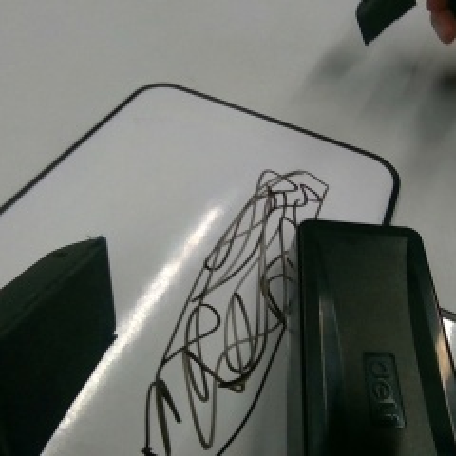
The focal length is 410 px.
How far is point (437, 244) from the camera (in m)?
0.198
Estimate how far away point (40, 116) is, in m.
0.227
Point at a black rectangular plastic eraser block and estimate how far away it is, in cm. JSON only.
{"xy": [377, 403], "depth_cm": 11.5}
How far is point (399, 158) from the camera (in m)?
0.236
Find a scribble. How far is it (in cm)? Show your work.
Location: (230, 322)
Edges: (189, 297), (281, 337)
Size in pixels = √((281 − 189)² + (337 − 297)²) = 100 px
Real size ≈ 3.9 cm
Distance from the camera = focal length × real size / size in pixels = 410 × 3.9 / 100 = 16.0 cm
